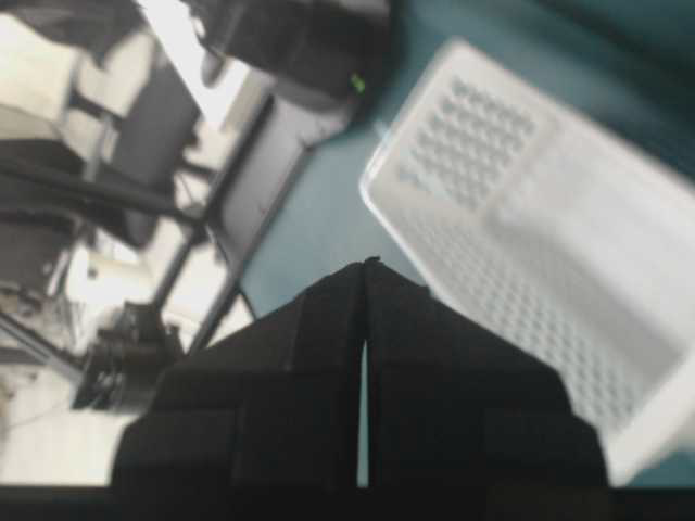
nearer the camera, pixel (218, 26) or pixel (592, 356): Pixel (592, 356).
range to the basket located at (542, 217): 50.8 cm.
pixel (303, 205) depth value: 73.5 cm.
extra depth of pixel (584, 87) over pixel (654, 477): 8.4 cm.
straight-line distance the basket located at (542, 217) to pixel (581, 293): 6.4 cm.
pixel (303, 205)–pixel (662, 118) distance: 38.1 cm.
